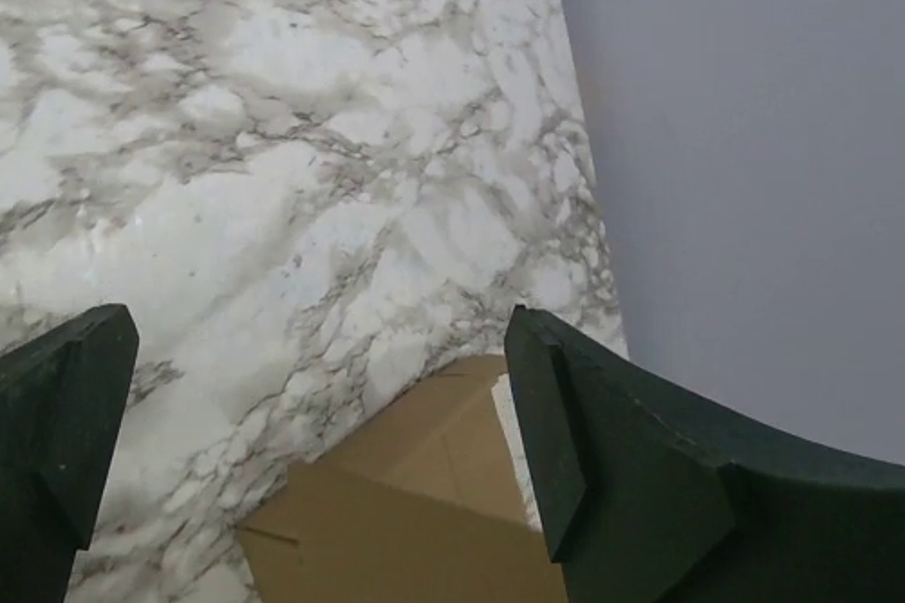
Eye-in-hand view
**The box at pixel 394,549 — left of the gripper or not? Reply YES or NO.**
NO

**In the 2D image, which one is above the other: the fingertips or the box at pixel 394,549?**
the fingertips

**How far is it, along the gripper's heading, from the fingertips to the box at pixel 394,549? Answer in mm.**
5 mm

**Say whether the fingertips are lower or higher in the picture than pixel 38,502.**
higher

